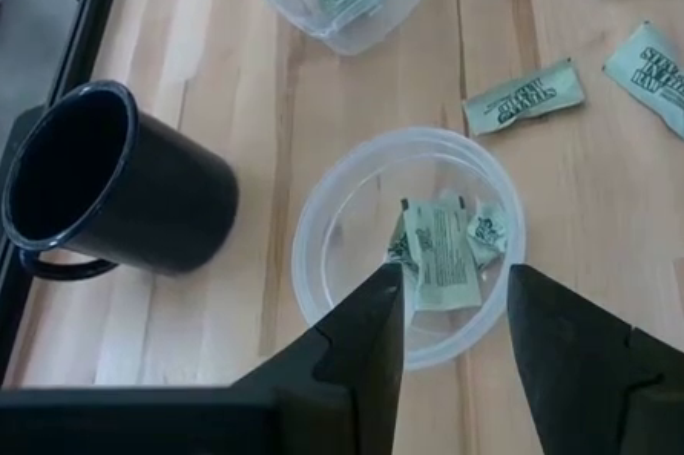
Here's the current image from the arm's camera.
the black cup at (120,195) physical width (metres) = 0.12
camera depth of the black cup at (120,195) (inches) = 10
